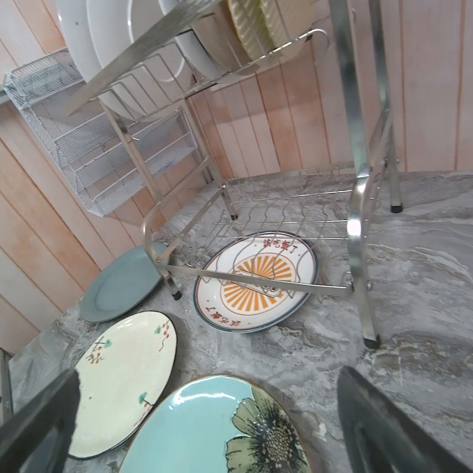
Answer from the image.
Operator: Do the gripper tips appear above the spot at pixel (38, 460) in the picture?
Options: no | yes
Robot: yes
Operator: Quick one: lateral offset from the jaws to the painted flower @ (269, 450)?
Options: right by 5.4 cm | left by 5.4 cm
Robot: right by 5.4 cm
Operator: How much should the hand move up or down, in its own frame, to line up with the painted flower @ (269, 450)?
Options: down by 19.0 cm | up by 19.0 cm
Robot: down by 19.0 cm
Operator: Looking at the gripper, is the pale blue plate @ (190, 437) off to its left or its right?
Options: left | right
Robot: left
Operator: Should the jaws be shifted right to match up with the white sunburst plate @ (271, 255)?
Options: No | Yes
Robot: Yes
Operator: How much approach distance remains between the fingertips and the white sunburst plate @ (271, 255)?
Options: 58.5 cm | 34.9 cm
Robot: 34.9 cm
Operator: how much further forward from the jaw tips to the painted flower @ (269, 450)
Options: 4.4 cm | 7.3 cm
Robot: 7.3 cm
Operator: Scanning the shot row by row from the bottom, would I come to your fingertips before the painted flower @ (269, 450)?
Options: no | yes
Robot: no
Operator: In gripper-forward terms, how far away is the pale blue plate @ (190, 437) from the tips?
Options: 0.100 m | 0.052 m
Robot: 0.100 m
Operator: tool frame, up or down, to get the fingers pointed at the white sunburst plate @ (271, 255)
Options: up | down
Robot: down
